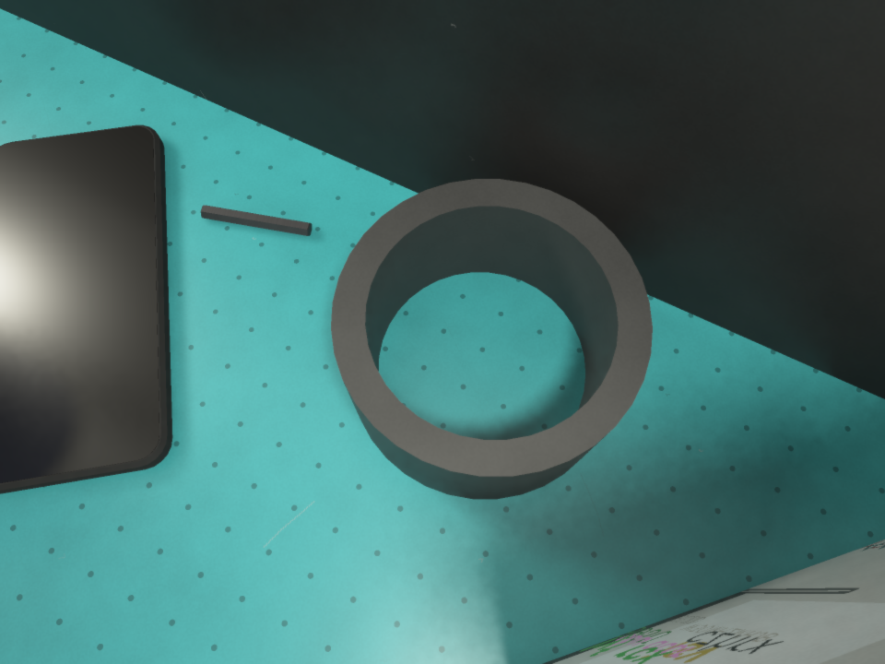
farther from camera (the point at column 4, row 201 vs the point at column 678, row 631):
the point at column 4, row 201
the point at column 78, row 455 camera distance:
9 inches
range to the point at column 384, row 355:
10 inches
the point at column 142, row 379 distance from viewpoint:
9 inches
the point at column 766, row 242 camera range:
8 inches
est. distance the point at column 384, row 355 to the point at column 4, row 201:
6 inches
